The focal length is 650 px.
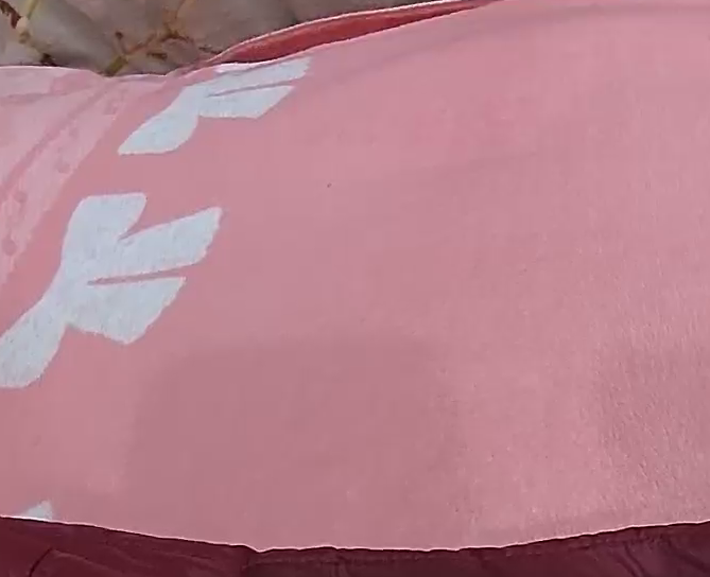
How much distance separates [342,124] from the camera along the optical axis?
0.308 meters

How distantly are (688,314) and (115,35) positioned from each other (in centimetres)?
46.1

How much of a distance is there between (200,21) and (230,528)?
397mm

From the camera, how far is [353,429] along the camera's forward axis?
17.5cm

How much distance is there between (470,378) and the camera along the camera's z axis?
179 millimetres

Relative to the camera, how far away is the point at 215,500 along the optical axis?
0.166 metres

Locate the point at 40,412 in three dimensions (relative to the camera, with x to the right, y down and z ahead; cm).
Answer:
(-11.3, 3.6, 21.3)

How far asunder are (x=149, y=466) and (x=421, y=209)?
13.3 centimetres

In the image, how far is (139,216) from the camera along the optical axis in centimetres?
29.5

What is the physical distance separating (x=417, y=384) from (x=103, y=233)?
0.183m

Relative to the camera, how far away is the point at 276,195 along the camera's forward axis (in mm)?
279

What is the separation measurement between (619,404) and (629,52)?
212mm

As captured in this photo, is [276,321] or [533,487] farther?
[276,321]

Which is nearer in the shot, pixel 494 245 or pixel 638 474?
pixel 638 474

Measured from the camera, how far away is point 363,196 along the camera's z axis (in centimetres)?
26.3

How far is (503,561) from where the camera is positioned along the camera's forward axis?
0.114 m

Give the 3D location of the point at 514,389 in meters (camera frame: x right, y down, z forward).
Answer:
(0.043, 0.027, 0.172)

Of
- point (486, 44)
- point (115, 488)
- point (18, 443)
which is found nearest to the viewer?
point (115, 488)

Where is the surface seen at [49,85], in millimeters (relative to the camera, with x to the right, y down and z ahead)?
(-229, -158, 434)

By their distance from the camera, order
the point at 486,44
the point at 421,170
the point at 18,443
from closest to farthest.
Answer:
the point at 18,443, the point at 421,170, the point at 486,44

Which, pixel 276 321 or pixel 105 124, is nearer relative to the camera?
pixel 276 321

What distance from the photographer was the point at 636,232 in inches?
8.24

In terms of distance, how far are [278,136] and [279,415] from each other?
0.561 feet
